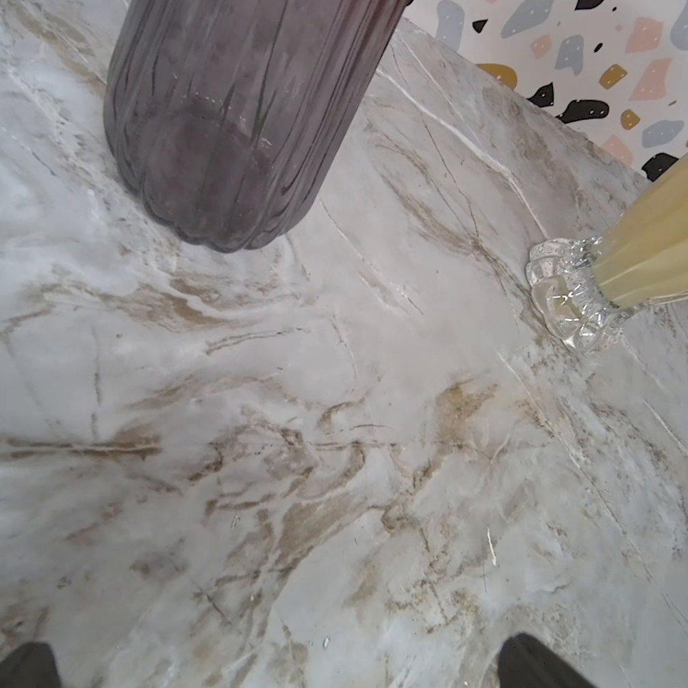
* **the purple vase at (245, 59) distance along gripper axis:** 126 millimeters
* **the purple vase left/right of gripper:** Left
* **the purple vase up/down from approach axis (gripper frame):** Up: 114 millimeters
